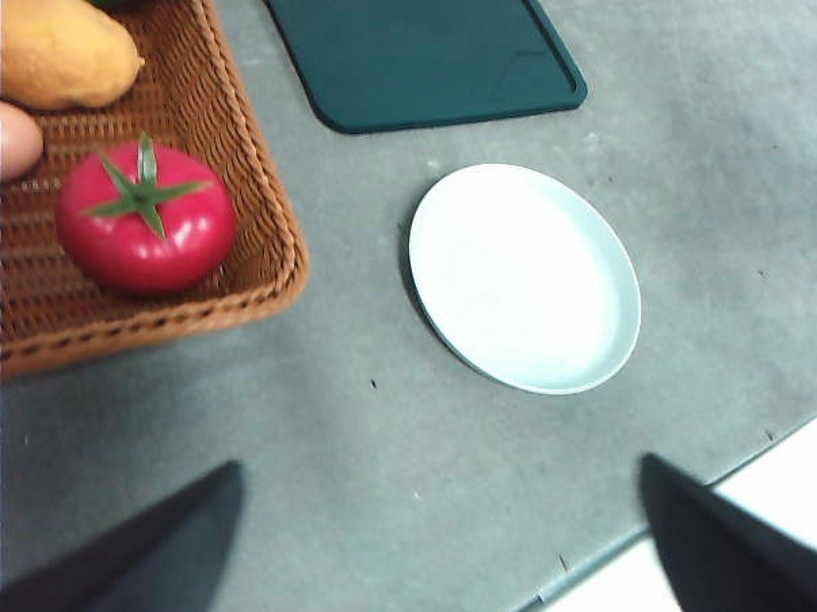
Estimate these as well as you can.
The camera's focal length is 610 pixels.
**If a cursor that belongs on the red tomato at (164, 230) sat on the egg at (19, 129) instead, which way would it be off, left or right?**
Left.

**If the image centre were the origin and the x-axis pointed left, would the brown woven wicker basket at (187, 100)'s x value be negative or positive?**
Positive.

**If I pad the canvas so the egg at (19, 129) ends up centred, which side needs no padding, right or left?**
Right.

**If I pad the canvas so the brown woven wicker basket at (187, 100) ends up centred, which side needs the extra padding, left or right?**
Left.

